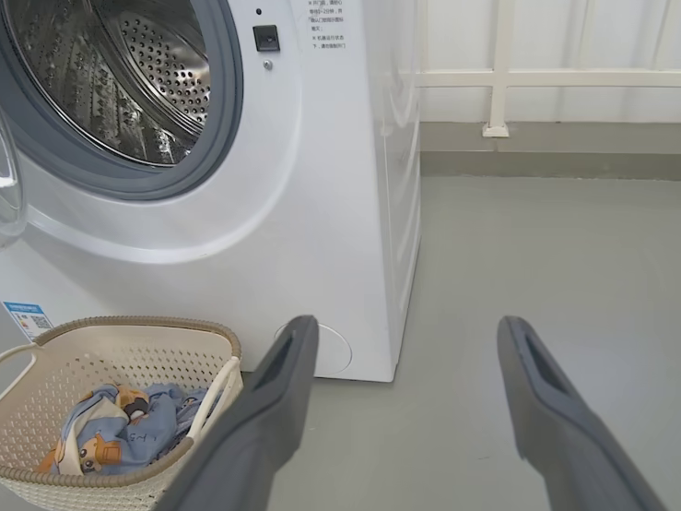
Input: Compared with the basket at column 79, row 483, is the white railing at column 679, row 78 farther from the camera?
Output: yes
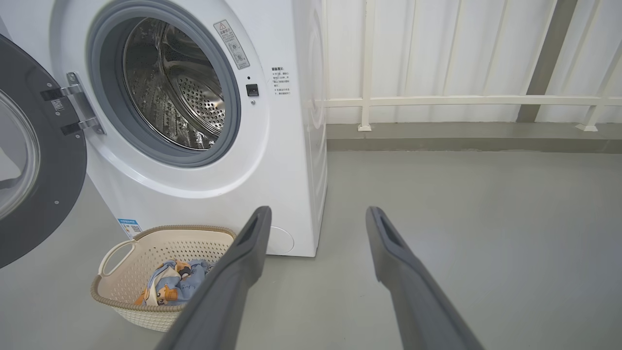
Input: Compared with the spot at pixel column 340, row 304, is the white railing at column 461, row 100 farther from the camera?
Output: yes
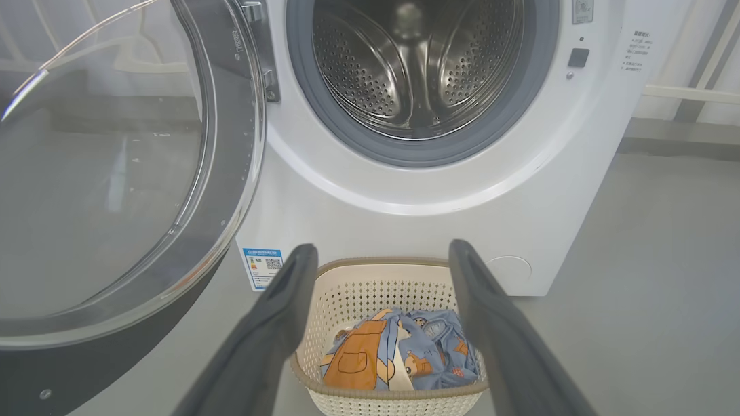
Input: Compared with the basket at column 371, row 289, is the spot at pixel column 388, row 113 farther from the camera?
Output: no
